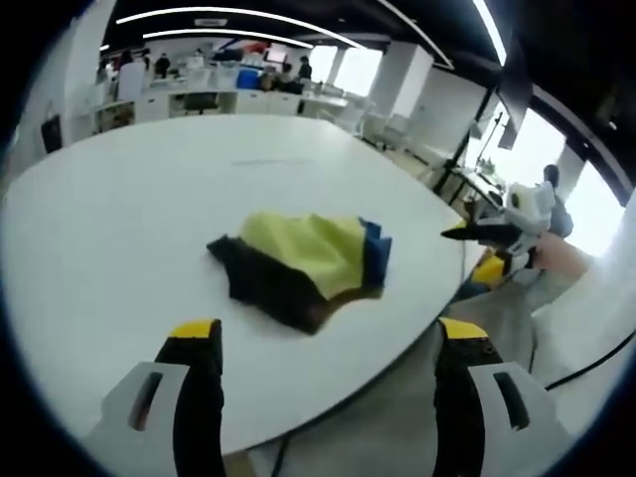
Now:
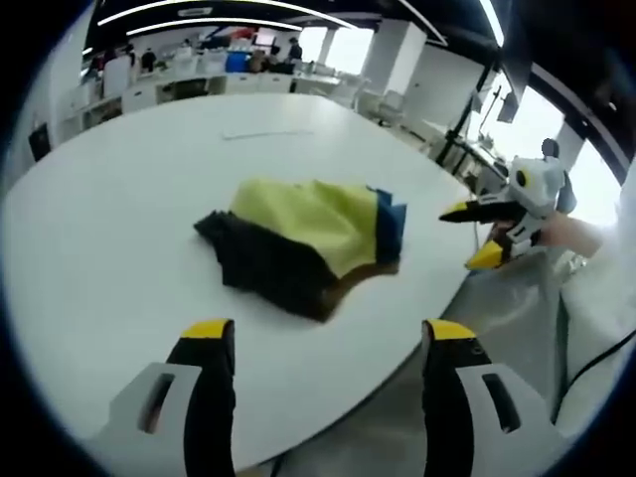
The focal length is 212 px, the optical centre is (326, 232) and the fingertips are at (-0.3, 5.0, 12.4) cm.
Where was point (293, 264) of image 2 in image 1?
[289, 286]
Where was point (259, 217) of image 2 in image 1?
[264, 245]
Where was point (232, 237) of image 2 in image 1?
[241, 261]
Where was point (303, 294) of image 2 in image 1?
[296, 310]
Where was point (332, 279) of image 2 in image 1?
[321, 300]
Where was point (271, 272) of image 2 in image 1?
[271, 291]
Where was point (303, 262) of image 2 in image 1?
[297, 285]
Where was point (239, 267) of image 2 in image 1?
[244, 285]
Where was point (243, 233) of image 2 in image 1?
[250, 258]
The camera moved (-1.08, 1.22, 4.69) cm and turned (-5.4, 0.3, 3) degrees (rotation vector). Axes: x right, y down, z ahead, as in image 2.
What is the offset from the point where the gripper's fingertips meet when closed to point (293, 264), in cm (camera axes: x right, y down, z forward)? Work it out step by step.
Match in image 1: (289, 286)
Lens distortion: small
With the camera's turn undone = (289, 286) rotated by (5.4, -0.3, -3) degrees = (291, 267)
Shift in y = 267 - 264 = 3 px, too small to triangulate
Depth ≈ 19.9 cm
Right of the camera = (x - centre x) × depth / focal length = (293 - 326) × 19.9 / 212 = -3.1 cm
Down from the camera = (y - centre y) × depth / focal length = (264 - 232) × 19.9 / 212 = 3.0 cm
From the fingertips = (right, down, depth) - fingertips = (-3.1, 3.0, 19.9) - (-0.3, 5.0, 12.4) = (-2.8, -2.0, 7.5) cm
Between the fingers? no
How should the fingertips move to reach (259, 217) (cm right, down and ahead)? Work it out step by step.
Match in image 1: (264, 245)
Lens distortion: too large to triangulate
Depth ≈ 21.7 cm
Right of the camera ≈ -7.1 cm
Down from the camera ≈ -1.7 cm
From the fingertips = (right, down, depth) - fingertips = (-7.1, -1.7, 21.7) - (-0.3, 5.0, 12.4) = (-6.8, -6.7, 9.3) cm
Between the fingers? no
